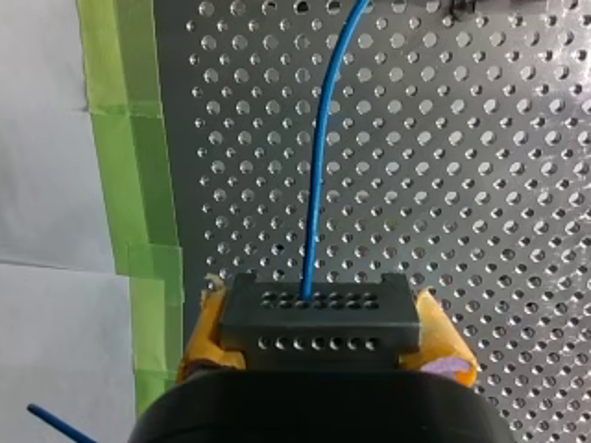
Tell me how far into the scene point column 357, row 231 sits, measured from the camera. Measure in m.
0.39 m.
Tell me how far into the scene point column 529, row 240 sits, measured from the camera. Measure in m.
0.38 m.
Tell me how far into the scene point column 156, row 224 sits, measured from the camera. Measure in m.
0.41 m.
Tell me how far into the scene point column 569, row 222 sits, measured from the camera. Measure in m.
0.37 m.
